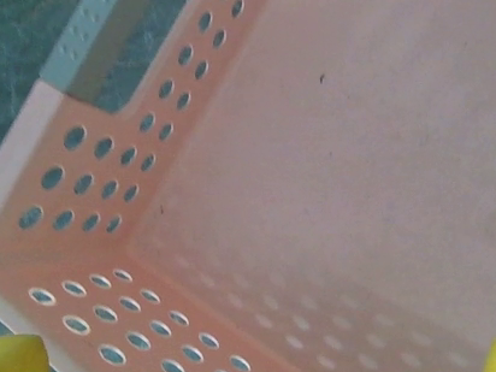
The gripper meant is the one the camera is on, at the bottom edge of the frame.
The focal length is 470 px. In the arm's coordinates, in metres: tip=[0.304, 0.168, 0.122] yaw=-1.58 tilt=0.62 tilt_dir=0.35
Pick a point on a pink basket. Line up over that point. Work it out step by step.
Pink basket: at (356, 199)
Going straight down, the gripper lands at: (327, 297)
Offset right in the picture ~ 0.013 m
Offset up in the picture ~ 0.041 m
Picture right, in the arm's axes = (cos(yaw), sin(yaw)) = (cos(-1.58), sin(-1.58)) = (-0.009, -1.000)
Picture up, in the arm's axes = (-sin(yaw), cos(yaw)) = (1.000, -0.009)
Move = offset right * picture right + offset up * picture up = 0.013 * (-0.009, -1.000) + 0.041 * (1.000, -0.009) = (0.041, -0.013) m
Target = tip + move = (0.304, 0.168) + (0.041, -0.013) = (0.345, 0.155) m
Distance to move = sqrt(0.041**2 + (-0.013)**2) = 0.043 m
Lined up before the move (within 0.02 m)? 0.043 >= 0.02, so no
